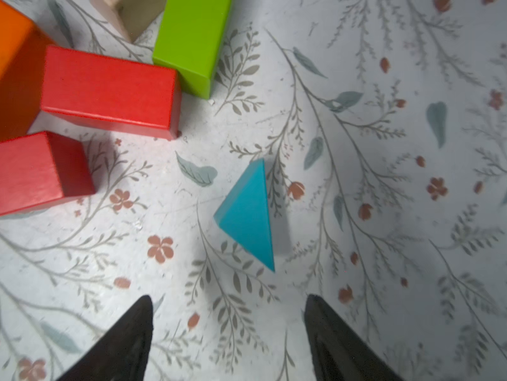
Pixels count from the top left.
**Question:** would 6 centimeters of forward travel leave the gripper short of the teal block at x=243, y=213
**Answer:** no

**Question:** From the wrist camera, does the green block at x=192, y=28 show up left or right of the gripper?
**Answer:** left

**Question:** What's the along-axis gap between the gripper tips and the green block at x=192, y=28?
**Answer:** approx. 6.2 centimeters

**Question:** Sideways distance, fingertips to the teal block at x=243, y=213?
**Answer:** right by 0.5 centimeters

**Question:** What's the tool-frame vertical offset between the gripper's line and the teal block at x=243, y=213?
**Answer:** up by 2.9 centimeters

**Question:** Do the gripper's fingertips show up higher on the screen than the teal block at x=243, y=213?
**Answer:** no

